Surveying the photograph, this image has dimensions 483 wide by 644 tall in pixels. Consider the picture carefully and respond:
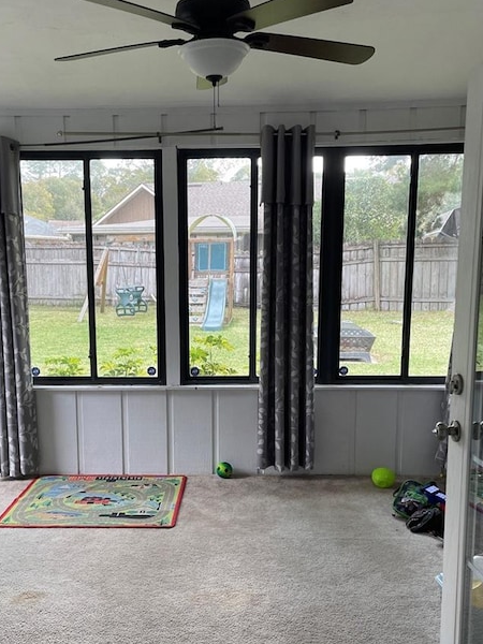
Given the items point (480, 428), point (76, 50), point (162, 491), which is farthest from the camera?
point (162, 491)

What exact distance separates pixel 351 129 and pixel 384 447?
221 centimetres

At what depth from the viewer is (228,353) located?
445 centimetres

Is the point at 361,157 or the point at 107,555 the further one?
the point at 361,157

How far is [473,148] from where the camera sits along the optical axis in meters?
1.95

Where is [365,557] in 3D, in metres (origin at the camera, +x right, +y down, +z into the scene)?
(0.65, 1.24, 3.16)

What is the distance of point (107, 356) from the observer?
4.42m

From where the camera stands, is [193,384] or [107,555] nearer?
[107,555]

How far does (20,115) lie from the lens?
4.24 metres

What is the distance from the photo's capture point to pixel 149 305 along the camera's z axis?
439 centimetres

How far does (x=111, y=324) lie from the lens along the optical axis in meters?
4.40

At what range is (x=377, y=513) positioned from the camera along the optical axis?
148 inches

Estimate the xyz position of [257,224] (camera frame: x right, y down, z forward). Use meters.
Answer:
(0.10, -0.67, 4.34)

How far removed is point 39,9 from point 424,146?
2690 mm

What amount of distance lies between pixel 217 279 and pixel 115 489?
163 cm

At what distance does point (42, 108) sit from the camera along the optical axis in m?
4.22

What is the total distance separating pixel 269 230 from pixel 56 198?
1.53m

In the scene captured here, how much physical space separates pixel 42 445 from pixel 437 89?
11.7ft

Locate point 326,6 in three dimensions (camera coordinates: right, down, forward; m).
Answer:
(0.26, -0.97, 2.00)

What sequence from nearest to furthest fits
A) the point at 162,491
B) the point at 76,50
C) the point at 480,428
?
the point at 480,428 → the point at 76,50 → the point at 162,491

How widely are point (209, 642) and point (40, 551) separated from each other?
4.06ft

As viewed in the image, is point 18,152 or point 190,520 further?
point 18,152

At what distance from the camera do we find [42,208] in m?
4.33
